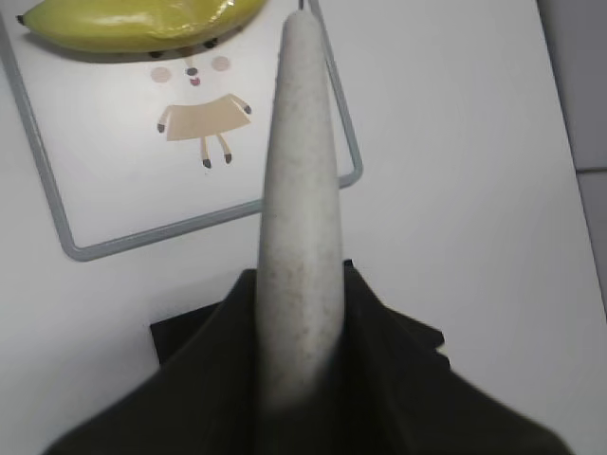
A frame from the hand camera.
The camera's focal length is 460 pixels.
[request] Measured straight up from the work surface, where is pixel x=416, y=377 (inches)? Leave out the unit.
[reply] 11.0
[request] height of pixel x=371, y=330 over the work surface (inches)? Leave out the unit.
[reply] 10.3
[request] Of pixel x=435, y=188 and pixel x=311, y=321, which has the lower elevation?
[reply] pixel x=435, y=188
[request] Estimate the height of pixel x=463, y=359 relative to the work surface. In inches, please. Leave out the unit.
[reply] 0.0
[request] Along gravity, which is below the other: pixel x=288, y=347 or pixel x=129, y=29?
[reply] pixel x=129, y=29
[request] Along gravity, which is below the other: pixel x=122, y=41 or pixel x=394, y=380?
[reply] pixel x=122, y=41
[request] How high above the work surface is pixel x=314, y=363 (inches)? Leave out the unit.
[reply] 10.1
